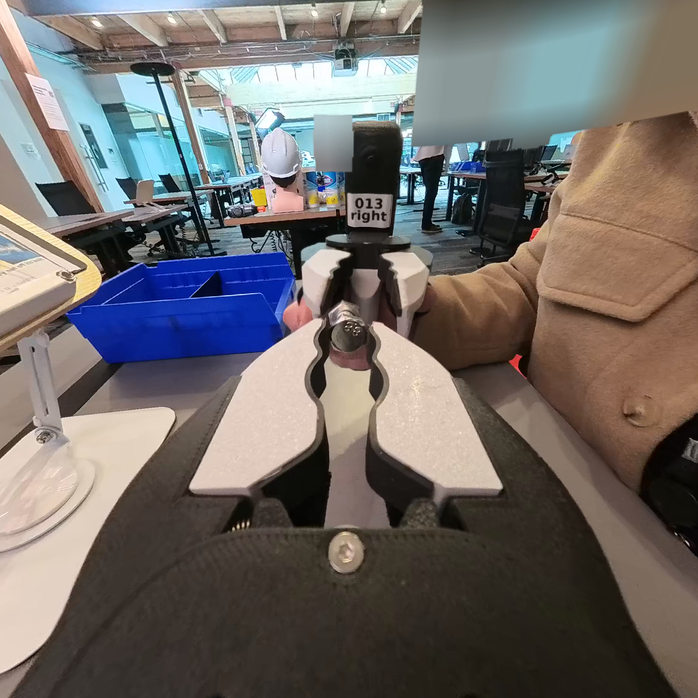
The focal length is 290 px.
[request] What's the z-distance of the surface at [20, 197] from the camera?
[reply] 486.5 centimetres
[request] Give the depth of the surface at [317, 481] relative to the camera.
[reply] 7.7 centimetres
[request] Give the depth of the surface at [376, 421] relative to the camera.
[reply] 7.8 centimetres
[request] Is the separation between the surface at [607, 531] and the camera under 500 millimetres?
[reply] yes
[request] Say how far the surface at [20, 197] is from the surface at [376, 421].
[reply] 769.1 centimetres
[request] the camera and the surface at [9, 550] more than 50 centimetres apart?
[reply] no
